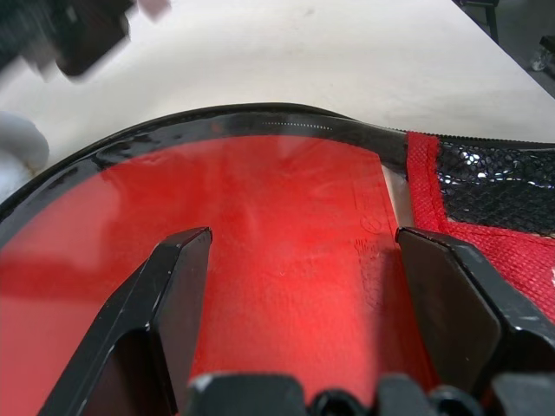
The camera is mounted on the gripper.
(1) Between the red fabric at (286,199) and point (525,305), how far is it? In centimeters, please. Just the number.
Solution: 8.2
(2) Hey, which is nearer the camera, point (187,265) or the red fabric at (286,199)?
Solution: point (187,265)
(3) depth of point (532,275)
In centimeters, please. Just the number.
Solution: 9.5
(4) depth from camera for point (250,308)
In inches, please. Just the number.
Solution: 4.0
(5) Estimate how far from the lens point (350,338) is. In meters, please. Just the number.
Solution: 0.093
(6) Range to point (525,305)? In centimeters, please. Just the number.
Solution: 6.2
